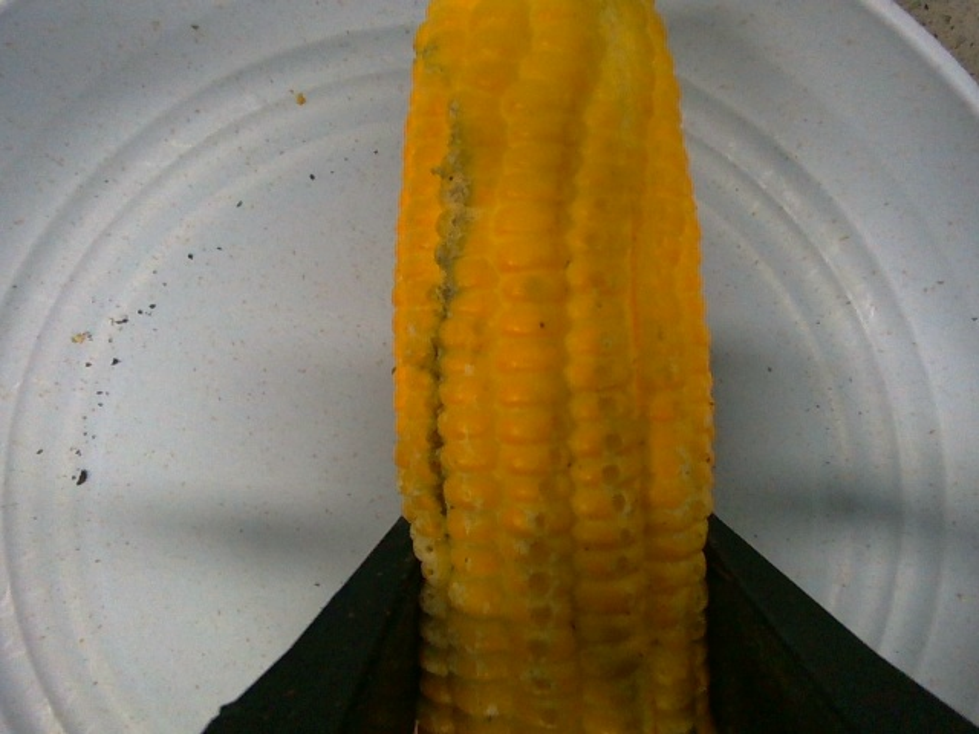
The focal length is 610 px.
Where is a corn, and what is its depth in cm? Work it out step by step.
Pixel: (556, 459)
Opposite edges: (396, 366), (707, 366)
Apparent span = 707 - 396 = 311 px
Physical span ~ 3.9 cm
Depth = focal length * physical span / apparent span = 610 * 3.9 / 311 = 7.6 cm
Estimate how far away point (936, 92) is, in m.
0.095
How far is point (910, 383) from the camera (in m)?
0.115
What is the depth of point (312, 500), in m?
0.120
